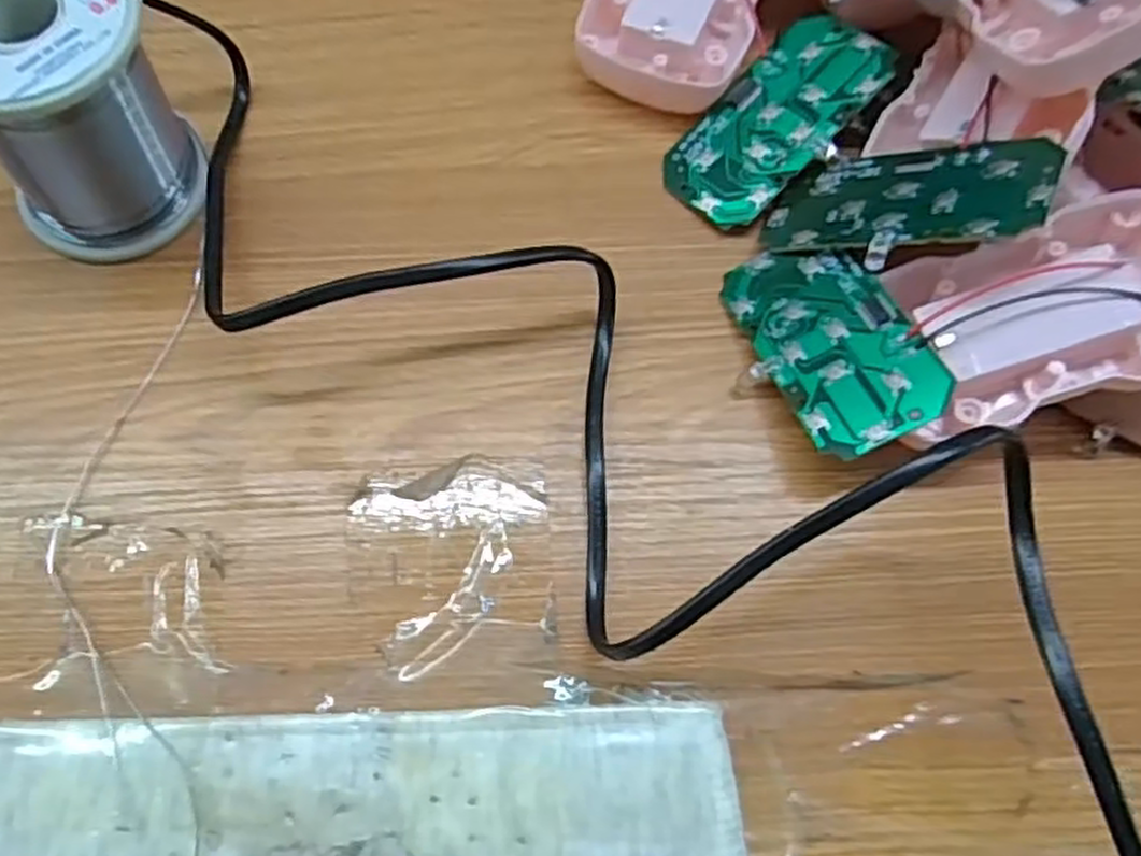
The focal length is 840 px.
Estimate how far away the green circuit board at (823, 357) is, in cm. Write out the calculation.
Edge pixels: (760, 254), (904, 436)
True size ≈ 6.7 cm
Size in the image = √((904 - 760)² + (436 - 254)²) = 232 px
Distance from the camera = focal length × true size / size in the image = 840 × 6.7 / 232 = 24.3 cm
